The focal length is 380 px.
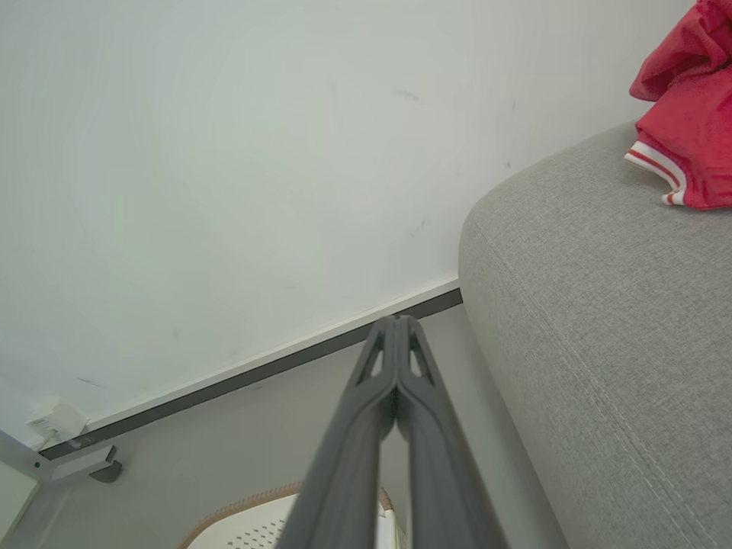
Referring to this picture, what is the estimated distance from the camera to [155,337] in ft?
2.78

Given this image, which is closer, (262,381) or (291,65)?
(291,65)

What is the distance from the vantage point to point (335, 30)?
57.5 cm

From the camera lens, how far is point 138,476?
83.8 centimetres

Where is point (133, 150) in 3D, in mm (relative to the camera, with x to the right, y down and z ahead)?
(-382, -203, 652)

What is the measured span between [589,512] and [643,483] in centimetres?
4.8

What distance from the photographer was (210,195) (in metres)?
0.69

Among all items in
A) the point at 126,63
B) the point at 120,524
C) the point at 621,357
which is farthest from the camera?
the point at 120,524

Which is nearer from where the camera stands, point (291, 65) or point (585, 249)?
point (585, 249)

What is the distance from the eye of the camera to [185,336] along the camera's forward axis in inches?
33.45

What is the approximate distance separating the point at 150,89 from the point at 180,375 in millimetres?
617

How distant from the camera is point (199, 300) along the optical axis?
80.3 cm

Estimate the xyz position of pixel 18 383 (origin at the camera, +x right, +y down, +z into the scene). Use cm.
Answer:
(-83.4, 26.2, 90.6)

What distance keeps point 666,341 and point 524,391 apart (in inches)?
4.51

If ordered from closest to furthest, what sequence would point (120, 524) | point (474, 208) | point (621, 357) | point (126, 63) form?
point (621, 357)
point (474, 208)
point (126, 63)
point (120, 524)

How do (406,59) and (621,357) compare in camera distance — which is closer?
(621,357)

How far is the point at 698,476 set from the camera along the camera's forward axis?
0.14 meters

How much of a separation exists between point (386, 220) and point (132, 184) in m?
0.45

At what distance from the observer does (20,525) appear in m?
0.76

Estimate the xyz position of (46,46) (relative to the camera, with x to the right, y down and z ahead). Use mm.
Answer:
(-464, -332, 575)

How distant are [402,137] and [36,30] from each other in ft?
1.82

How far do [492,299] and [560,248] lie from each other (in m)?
0.08

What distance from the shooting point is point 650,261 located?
227 mm
